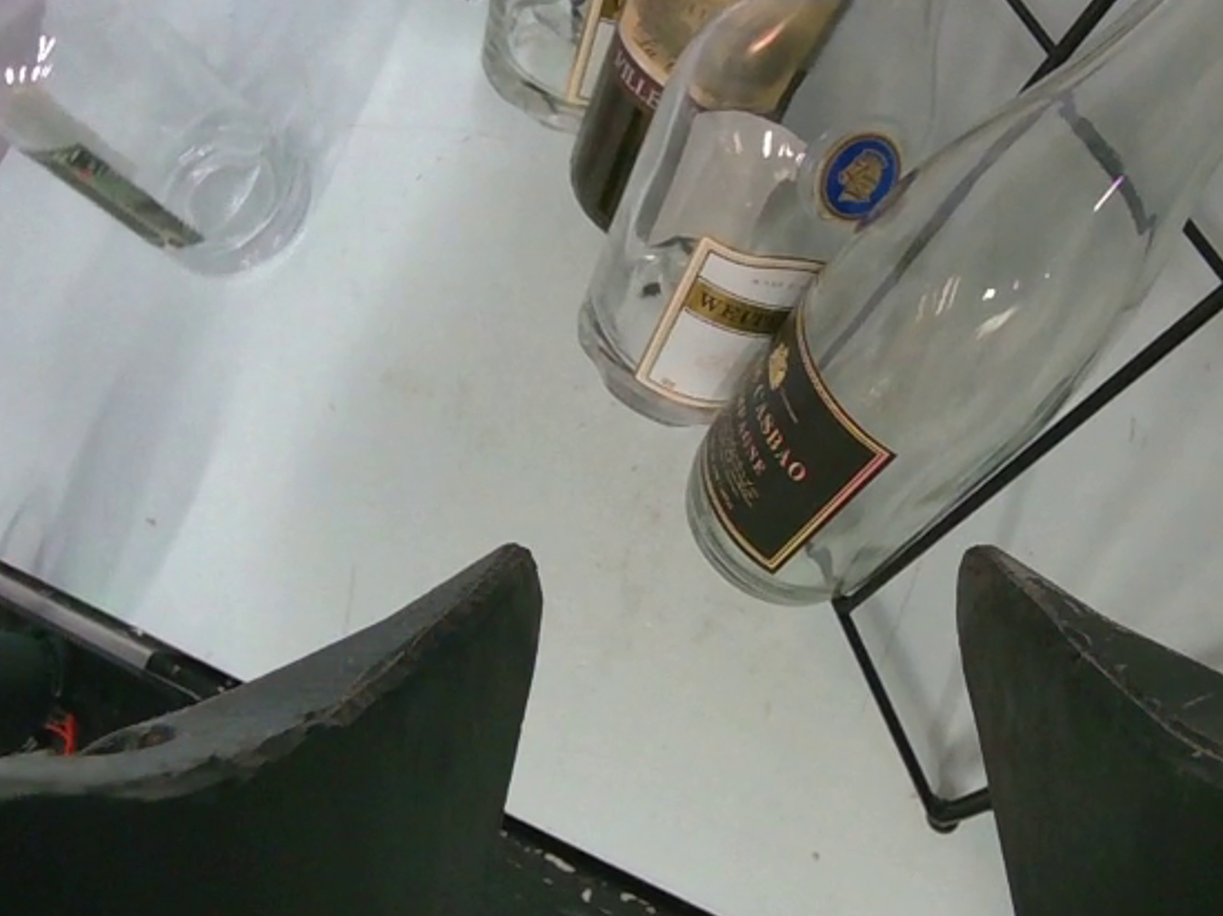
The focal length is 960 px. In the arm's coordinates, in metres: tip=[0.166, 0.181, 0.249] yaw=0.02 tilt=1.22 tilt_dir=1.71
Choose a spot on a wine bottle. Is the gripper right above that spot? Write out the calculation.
Wine bottle: pixel (959, 314)
Spot straight below the gripper: (948, 685)
Offset right in the image: about 0.028 m
Offset up in the image: about 0.084 m
Image right, in the arm's axes = (cos(yaw), sin(yaw)) = (cos(0.02), sin(0.02)) = (1.000, 0.020)
Image up, in the arm's axes = (-sin(yaw), cos(yaw)) = (-0.020, 1.000)
Move = offset right * image right + offset up * image up = 0.028 * (1.000, 0.020) + 0.084 * (-0.020, 1.000) = (0.026, 0.085) m
Goal = tip + move = (0.166, 0.181) + (0.026, 0.085) = (0.192, 0.266) m
Length of the move = sqrt(0.026^2 + 0.085^2) = 0.089 m
Lined up (within 0.02 m)? 0.089 >= 0.02, so no
